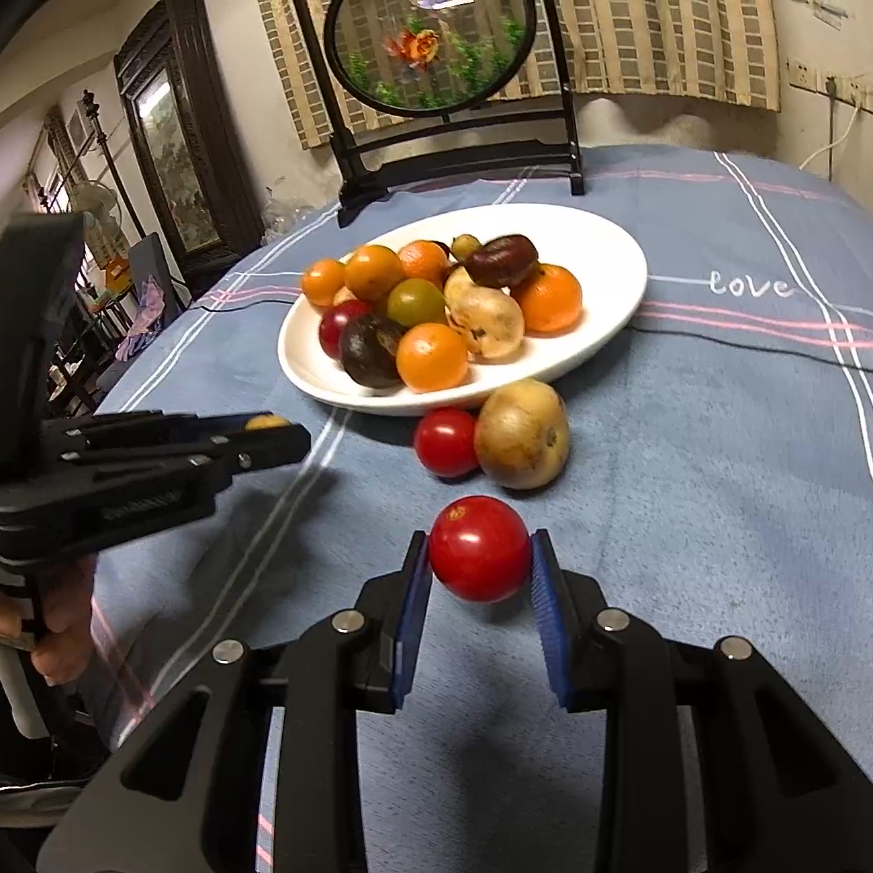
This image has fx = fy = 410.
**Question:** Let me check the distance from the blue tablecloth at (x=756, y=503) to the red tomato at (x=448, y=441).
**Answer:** 138mm

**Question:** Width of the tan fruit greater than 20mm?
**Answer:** yes

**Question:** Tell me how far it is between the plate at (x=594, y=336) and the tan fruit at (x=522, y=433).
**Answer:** 67mm

